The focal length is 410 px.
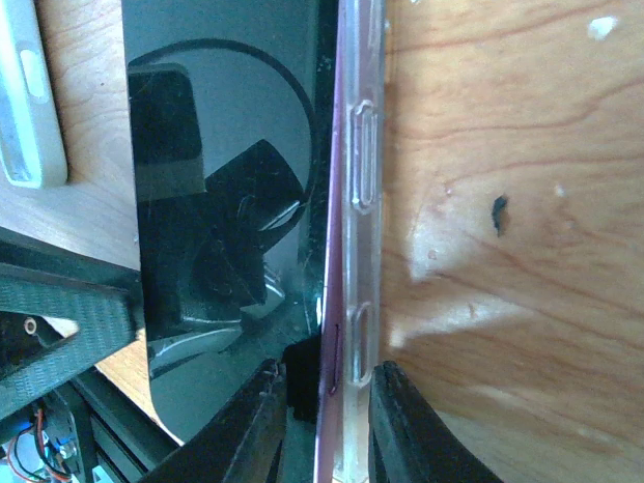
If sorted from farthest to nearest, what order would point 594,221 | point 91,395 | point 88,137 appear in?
1. point 91,395
2. point 88,137
3. point 594,221

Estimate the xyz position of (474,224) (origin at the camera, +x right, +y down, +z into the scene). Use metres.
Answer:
(0.028, -0.003, 0.075)

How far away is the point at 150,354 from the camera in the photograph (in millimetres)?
129

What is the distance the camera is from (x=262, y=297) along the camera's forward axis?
0.095m

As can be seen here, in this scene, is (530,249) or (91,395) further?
(91,395)

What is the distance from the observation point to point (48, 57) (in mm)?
190

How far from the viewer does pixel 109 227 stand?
185 millimetres

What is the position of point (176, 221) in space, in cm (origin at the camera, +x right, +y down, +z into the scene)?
(-3.9, -0.5, 10.9)

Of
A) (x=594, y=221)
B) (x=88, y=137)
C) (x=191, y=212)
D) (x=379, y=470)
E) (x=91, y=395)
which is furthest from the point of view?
(x=91, y=395)

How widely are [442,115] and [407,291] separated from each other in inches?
1.45

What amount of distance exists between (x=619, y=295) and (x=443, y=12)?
0.055 m

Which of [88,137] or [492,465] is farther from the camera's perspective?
[88,137]

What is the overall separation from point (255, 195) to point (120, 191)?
0.347ft

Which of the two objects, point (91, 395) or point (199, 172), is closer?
point (199, 172)

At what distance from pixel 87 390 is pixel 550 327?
10.85 inches

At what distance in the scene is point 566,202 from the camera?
6.4cm

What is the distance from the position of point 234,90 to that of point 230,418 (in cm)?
6.6

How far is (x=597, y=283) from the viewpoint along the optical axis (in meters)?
0.064

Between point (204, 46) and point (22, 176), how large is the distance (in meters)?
0.198

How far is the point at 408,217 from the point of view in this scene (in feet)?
0.275

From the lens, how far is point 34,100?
18.5 centimetres

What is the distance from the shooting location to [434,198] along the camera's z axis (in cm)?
7.9

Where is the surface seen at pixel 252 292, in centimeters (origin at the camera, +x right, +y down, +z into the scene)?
(-1.6, 1.2, 9.7)
